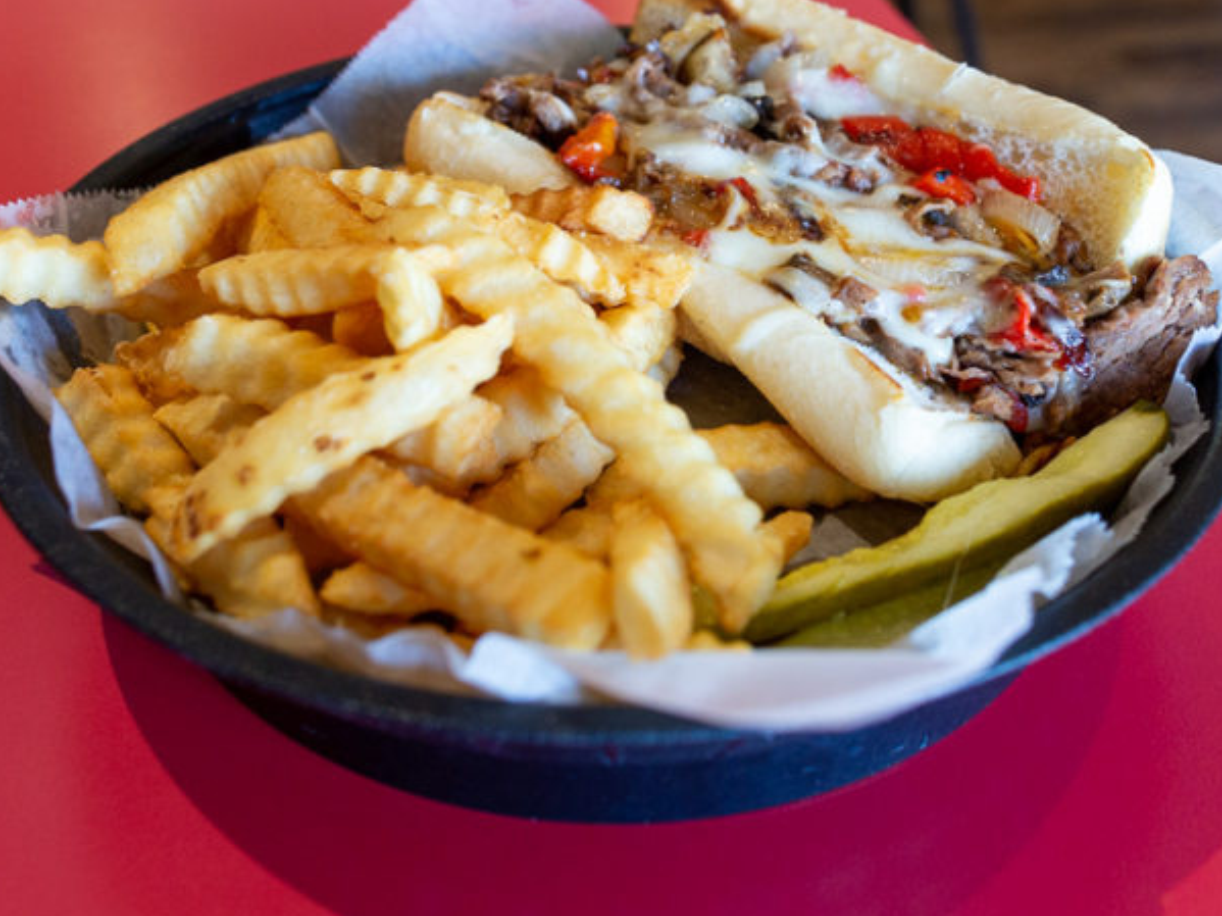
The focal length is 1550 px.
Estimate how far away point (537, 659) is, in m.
0.226
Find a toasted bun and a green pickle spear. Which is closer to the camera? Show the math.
Toasted bun: at (951, 100), depth ≈ 37.4 cm
Green pickle spear: at (965, 535), depth ≈ 26.9 cm
Depths: 26.9 < 37.4
Closer to the camera: green pickle spear
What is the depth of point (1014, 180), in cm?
35.6
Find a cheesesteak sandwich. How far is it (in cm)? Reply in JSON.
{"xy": [866, 225], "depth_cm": 34.2}
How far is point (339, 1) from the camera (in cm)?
51.2
